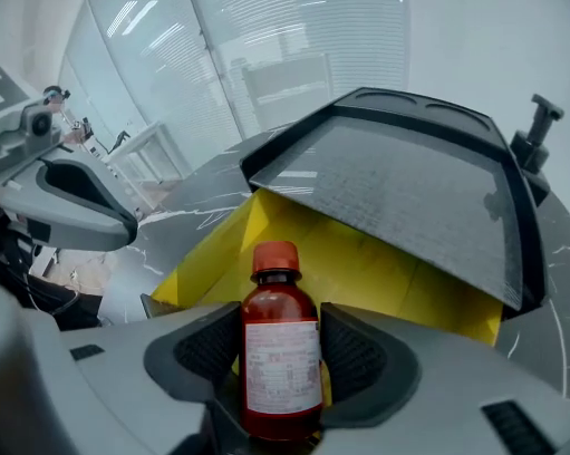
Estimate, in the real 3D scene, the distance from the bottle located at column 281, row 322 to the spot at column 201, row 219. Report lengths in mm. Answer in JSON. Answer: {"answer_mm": 189}
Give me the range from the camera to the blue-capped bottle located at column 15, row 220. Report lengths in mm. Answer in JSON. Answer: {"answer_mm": null}
